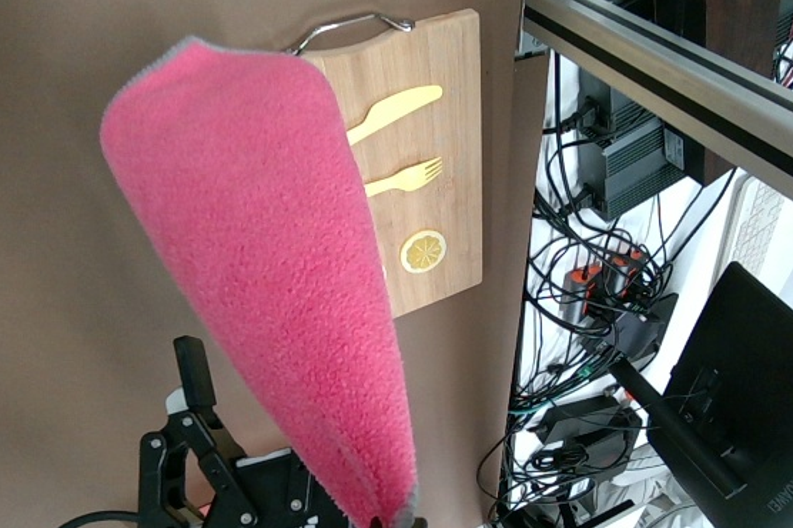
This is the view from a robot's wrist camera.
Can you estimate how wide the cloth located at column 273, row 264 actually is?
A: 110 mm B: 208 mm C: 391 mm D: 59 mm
D: 59 mm

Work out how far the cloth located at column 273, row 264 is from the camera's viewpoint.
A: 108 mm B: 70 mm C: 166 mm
C: 166 mm

